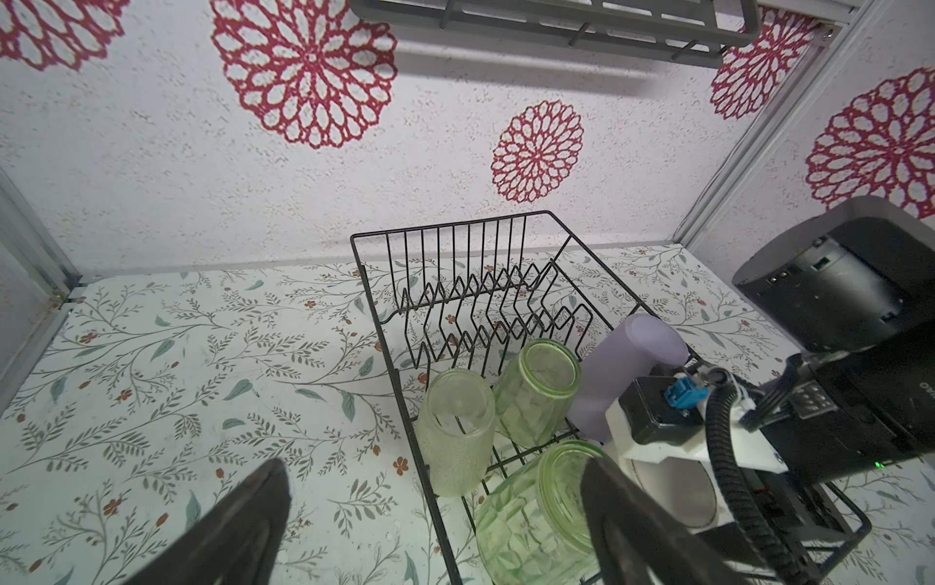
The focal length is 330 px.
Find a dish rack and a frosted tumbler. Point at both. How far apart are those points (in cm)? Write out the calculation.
Dish rack: at (453, 311), depth ≈ 52.1 cm
Frosted tumbler: at (456, 415), depth ≈ 25.7 cm
Difference in the image plane ≈ 6.0 cm
Depth difference = 52.1 - 25.7 = 26.4 cm
Straight-line distance = sqrt(difference in the image plane^2 + depth difference^2) = sqrt(6.0^2 + 26.4^2) = 27.1 cm
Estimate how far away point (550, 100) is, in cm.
51.5
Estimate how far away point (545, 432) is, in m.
0.35
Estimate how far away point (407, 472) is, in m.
0.35
